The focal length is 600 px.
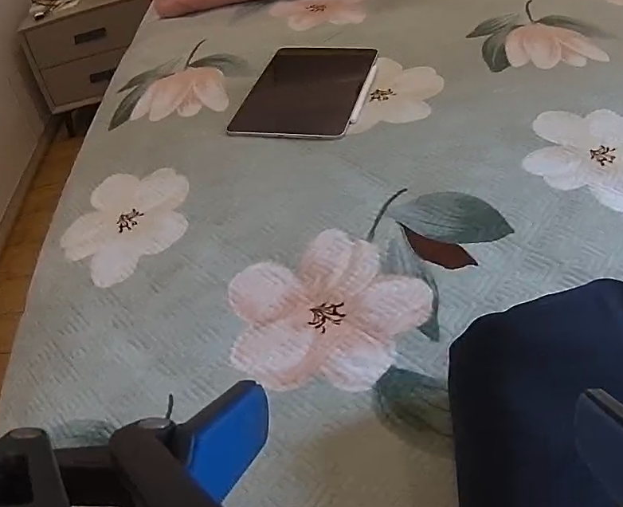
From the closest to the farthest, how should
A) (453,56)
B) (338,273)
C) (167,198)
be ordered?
(338,273), (167,198), (453,56)

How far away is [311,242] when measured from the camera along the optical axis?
66.4 cm

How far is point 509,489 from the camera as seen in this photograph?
387 millimetres

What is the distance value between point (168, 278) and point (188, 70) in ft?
1.456

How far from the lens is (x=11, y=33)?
1.471 metres

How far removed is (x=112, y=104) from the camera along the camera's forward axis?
3.062 ft

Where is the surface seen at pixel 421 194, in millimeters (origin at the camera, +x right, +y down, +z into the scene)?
(128, -69, 688)

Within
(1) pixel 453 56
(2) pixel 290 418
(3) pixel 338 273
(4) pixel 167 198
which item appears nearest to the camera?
(2) pixel 290 418

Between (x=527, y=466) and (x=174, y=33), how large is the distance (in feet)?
3.192

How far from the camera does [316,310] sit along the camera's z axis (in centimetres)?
60.4

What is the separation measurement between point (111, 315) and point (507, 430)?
438 mm

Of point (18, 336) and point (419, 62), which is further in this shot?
point (419, 62)

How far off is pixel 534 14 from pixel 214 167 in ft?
2.049

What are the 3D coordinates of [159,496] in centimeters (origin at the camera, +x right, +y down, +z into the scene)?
(-2.3, 3.4, 7.8)

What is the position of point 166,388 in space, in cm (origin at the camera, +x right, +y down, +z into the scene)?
(-14.6, 13.1, 57.1)

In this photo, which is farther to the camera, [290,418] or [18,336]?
[18,336]

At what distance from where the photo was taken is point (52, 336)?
637 mm

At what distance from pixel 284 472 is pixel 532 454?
0.215 metres

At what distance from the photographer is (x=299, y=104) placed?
0.836 meters

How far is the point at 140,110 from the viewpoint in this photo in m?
0.901

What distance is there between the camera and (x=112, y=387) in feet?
1.902

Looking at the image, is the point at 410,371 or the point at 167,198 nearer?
the point at 410,371

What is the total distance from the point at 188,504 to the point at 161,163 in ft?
2.499
